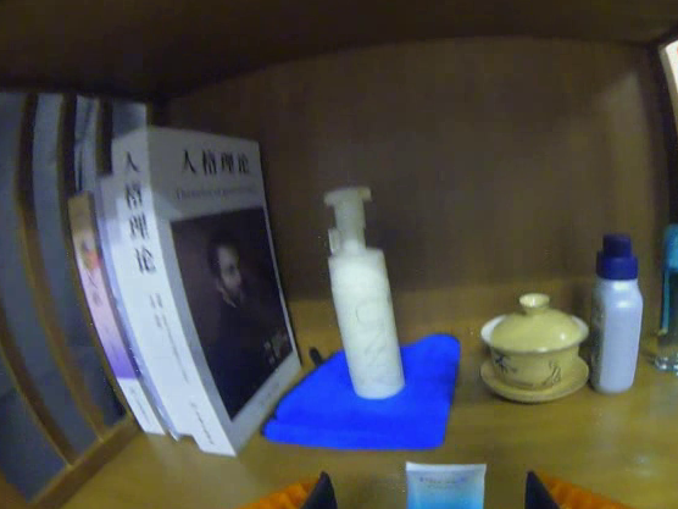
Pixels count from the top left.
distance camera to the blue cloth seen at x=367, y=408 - 10 inches
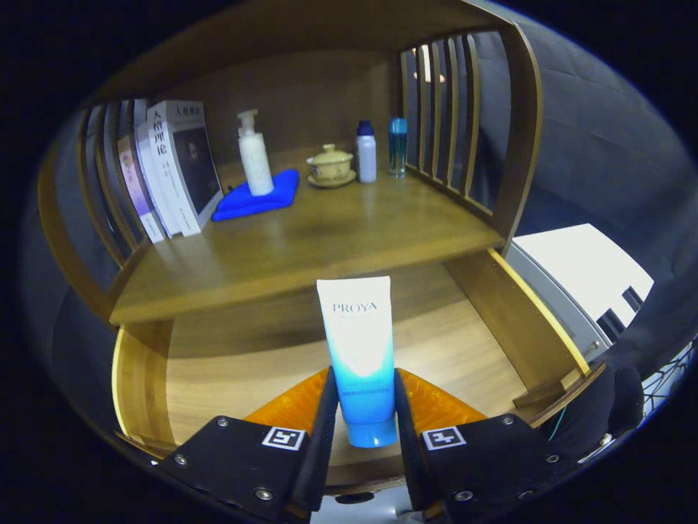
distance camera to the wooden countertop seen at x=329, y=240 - 11 inches
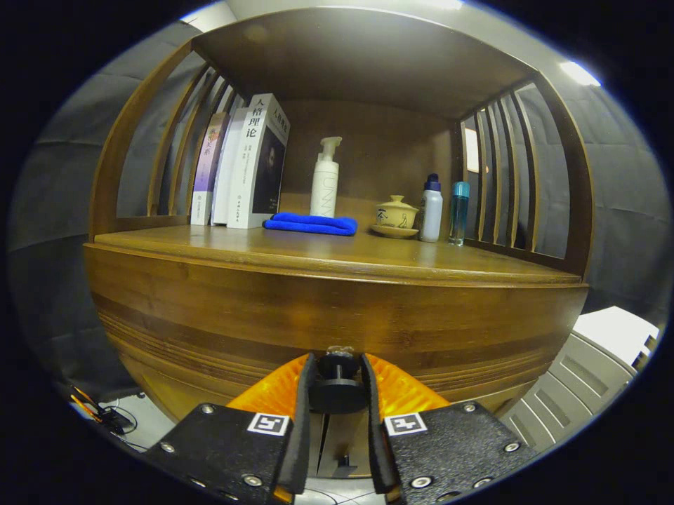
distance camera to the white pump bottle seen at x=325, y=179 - 15 inches
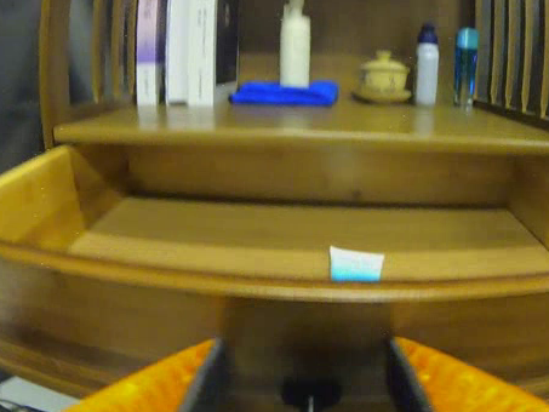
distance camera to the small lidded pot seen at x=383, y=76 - 20 inches
